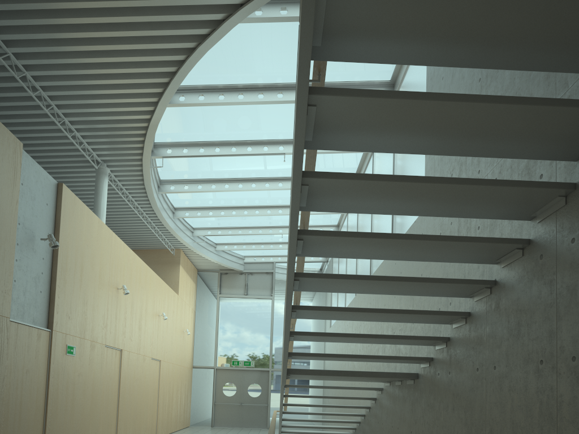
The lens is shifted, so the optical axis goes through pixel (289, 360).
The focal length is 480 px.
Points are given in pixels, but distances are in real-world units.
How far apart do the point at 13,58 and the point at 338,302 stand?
959 centimetres

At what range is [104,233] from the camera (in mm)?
8287

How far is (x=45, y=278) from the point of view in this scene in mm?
6439

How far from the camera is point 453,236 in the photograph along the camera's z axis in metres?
3.11

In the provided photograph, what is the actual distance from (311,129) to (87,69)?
16.7ft

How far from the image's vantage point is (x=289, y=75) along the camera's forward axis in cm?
707

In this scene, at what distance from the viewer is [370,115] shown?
2281mm

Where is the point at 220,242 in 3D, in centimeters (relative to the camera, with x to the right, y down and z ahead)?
(-225, -386, 1562)

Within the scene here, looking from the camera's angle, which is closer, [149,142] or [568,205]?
[568,205]

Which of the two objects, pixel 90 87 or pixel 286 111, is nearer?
pixel 90 87

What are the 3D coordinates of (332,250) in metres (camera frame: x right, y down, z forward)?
(0.30, -0.78, 3.38)

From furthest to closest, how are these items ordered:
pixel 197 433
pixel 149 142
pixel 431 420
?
pixel 197 433 > pixel 149 142 > pixel 431 420

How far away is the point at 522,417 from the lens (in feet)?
10.3

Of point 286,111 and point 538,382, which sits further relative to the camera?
point 286,111

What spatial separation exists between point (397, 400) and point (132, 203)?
7570 mm

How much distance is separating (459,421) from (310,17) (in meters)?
3.34

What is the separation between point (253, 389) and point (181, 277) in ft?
16.0

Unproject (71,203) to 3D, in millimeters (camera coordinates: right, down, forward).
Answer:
(-3165, -2281, 6975)

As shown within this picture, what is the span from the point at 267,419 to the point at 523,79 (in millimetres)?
14640

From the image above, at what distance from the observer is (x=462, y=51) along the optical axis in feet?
6.76

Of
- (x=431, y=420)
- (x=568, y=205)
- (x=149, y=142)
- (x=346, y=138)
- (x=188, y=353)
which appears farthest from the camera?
(x=188, y=353)

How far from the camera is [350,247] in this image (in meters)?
3.30

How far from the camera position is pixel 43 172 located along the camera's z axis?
20.6 feet
